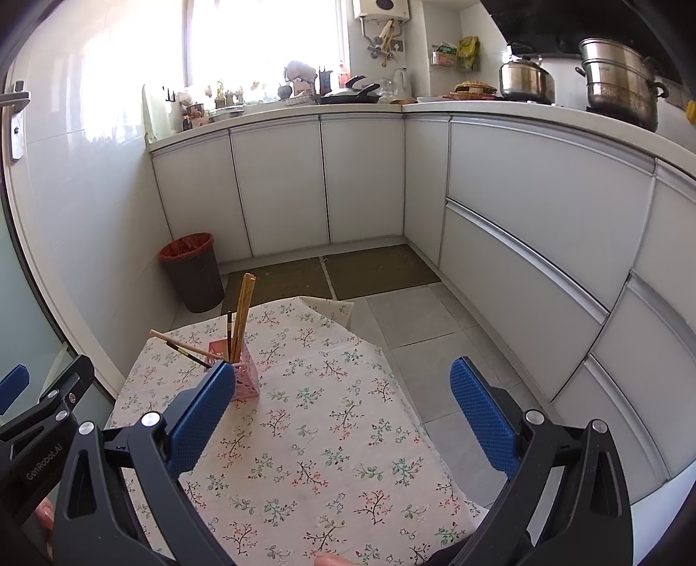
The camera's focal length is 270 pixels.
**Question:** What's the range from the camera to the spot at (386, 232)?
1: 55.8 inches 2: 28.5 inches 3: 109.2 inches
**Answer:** 1

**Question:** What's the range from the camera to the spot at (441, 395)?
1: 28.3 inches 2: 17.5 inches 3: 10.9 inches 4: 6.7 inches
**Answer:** 1

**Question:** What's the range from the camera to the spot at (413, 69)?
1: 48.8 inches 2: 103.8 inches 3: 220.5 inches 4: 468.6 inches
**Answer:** 1

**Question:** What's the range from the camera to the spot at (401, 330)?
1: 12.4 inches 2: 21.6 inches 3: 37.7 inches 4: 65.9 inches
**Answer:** 3

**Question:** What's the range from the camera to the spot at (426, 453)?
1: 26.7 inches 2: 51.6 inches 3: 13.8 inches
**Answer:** 3

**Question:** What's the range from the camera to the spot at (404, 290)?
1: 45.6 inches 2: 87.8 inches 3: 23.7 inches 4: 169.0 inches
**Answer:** 1

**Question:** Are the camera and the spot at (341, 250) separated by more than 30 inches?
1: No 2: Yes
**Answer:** 2

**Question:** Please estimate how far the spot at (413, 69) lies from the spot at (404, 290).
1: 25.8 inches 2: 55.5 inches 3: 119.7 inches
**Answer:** 2

